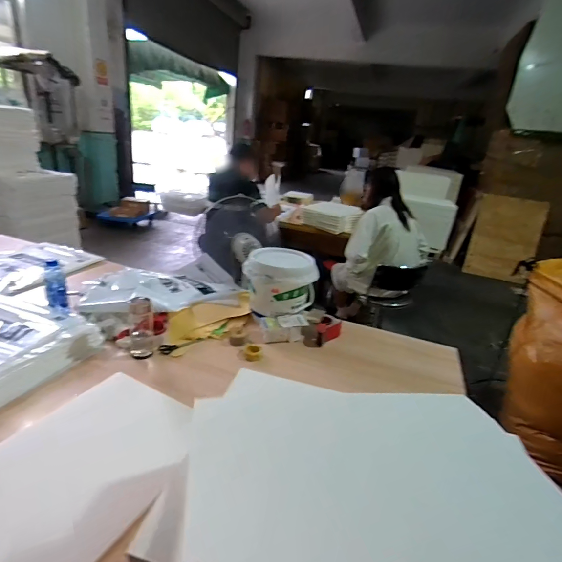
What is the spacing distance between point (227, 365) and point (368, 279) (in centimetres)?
121.9

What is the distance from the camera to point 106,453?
0.775 meters

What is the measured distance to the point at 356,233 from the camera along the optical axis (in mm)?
2037

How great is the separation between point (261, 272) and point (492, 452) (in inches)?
34.81

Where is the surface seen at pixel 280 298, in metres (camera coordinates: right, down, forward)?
(-0.003, 0.065, 1.318)

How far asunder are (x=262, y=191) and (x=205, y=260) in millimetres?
1238

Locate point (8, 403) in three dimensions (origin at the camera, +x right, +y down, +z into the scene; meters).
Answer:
(-0.693, 0.311, 0.911)

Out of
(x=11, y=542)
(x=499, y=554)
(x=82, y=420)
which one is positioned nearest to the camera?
(x=499, y=554)

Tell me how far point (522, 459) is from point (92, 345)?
1134 mm

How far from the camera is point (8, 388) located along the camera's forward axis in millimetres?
918

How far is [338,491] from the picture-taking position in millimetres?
612

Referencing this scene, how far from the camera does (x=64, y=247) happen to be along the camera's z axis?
6.327ft

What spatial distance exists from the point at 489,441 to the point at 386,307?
5.866 ft

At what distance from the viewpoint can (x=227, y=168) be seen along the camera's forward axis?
7.697ft

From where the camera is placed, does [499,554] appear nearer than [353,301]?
Yes

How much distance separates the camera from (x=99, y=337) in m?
1.185

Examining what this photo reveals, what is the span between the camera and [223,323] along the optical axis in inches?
52.36

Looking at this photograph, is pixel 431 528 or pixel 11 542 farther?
pixel 11 542

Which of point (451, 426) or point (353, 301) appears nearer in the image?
point (451, 426)

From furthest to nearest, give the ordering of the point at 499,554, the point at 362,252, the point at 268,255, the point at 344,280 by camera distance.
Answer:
1. the point at 344,280
2. the point at 362,252
3. the point at 268,255
4. the point at 499,554

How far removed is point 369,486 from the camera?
23.93 inches

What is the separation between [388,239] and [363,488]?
63.73 inches

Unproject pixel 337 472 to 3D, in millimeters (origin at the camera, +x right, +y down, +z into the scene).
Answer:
(98, 334, 626)
